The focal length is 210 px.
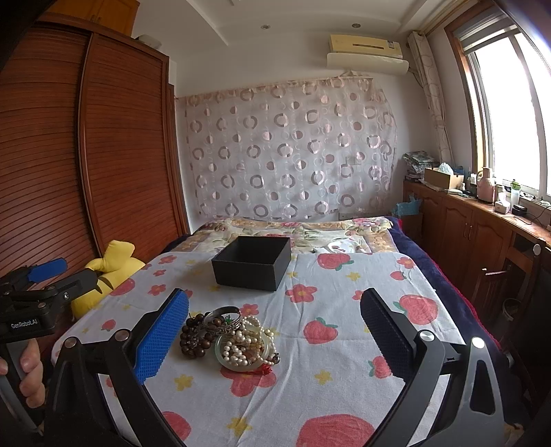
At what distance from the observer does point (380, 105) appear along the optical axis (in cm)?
169.9

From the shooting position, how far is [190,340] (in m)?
0.251

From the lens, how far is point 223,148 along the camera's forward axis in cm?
209.7

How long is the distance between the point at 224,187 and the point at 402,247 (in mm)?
1848

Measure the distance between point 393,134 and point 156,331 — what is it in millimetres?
2378

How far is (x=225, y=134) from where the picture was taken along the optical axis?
6.704 ft

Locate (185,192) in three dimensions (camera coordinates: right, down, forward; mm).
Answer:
(-1055, -467, 2321)

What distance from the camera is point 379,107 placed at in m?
1.706

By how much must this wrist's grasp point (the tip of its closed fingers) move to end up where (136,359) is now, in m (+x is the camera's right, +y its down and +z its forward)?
(-0.052, 0.011, -0.074)

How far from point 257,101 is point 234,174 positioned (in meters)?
0.822

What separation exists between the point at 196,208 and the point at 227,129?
38.70 inches

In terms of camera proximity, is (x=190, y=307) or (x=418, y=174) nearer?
(x=190, y=307)

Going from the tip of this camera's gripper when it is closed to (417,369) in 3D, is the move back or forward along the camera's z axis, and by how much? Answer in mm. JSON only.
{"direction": "back", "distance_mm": 85}

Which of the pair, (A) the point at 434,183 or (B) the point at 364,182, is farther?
(B) the point at 364,182

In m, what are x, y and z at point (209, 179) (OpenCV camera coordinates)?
(-0.718, -0.585, 2.236)

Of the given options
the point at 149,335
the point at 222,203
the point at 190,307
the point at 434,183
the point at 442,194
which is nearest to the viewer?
the point at 149,335

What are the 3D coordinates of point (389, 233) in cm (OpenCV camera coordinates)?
(69.5, 1.1, 115.4)

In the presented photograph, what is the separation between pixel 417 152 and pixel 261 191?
1787mm

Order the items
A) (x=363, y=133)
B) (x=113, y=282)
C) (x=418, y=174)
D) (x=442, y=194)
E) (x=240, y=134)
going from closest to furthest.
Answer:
(x=113, y=282)
(x=442, y=194)
(x=418, y=174)
(x=363, y=133)
(x=240, y=134)

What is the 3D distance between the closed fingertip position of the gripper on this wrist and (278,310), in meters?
0.215

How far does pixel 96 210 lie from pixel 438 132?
260.1 cm

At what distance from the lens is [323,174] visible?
81.24 inches

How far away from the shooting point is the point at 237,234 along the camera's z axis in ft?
4.467

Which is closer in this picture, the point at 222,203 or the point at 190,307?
the point at 190,307

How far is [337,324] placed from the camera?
27.8cm

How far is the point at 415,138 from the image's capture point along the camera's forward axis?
1.748m

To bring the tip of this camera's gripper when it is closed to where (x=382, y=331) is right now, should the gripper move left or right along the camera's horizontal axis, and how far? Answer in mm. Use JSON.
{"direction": "right", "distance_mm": 46}
